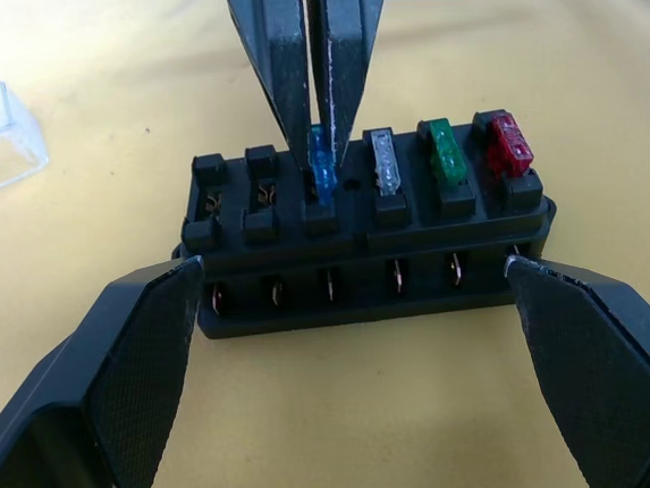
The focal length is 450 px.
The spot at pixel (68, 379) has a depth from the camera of 2 in.
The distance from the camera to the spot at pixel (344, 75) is 4 in.
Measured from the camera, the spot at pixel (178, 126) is 7 in away.
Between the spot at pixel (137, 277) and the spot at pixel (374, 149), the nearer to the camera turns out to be the spot at pixel (137, 277).
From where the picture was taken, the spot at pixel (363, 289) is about 5 in away.
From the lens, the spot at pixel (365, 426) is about 4 in away.
